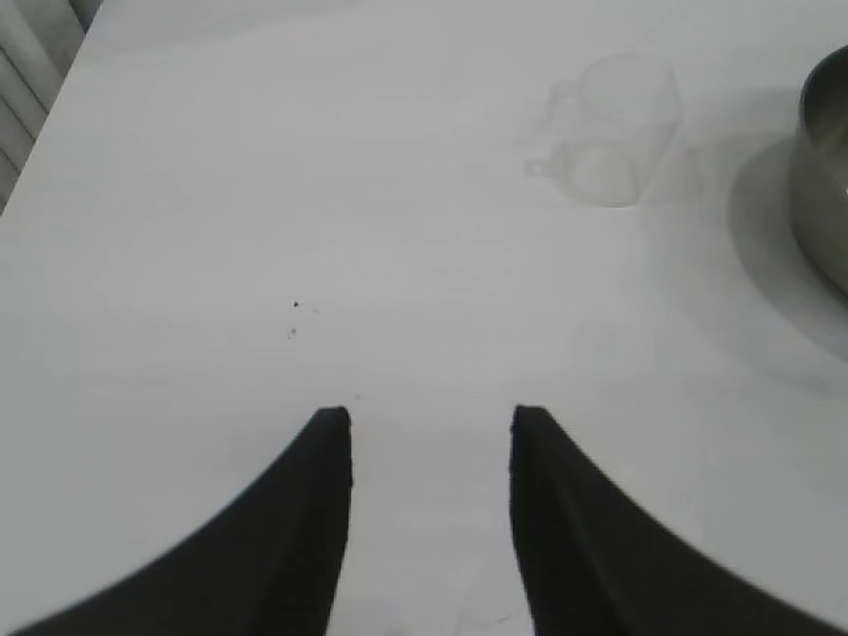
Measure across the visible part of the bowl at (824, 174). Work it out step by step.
Real size: about 12.6 cm
Edges: (818, 62), (818, 270)
Size in the image = 270 - 62 = 208 px
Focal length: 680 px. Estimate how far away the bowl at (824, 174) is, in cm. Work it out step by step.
Distance = focal length * real size / size in the image = 680 * 12.6 / 208 = 41.2 cm
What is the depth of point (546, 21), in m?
0.582
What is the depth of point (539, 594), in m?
0.101
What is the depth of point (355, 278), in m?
0.449
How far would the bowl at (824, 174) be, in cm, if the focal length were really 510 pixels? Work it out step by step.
Distance = focal length * real size / size in the image = 510 * 12.6 / 208 = 30.9 cm
